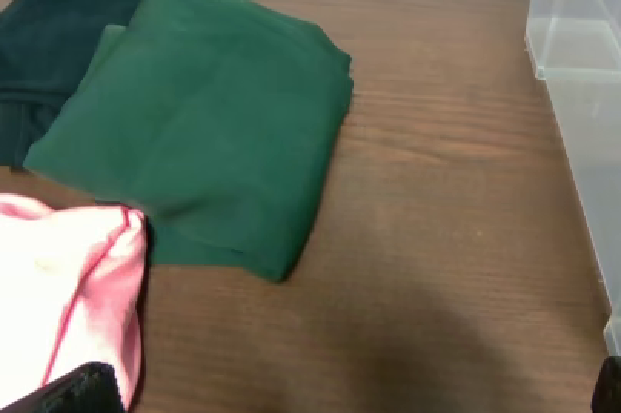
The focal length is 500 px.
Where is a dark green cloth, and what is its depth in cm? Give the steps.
Position in the image: (192, 134)
Opposite edges: (82, 85), (323, 177)
Apparent size = sqrt((323 - 82)^2 + (177 - 85)^2) = 258 px
Actual size: about 12.4 cm
Distance from the camera = focal length * actual size / apparent size = 500 * 12.4 / 258 = 24.0 cm
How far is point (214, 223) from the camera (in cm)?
24.3
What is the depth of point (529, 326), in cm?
23.8
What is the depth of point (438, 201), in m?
0.290
